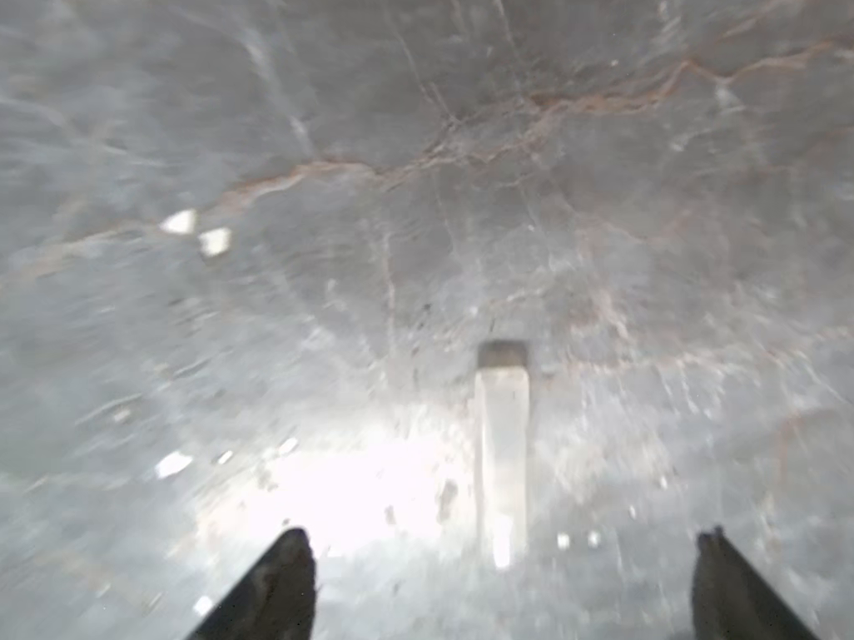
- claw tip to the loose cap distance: 0.03 m
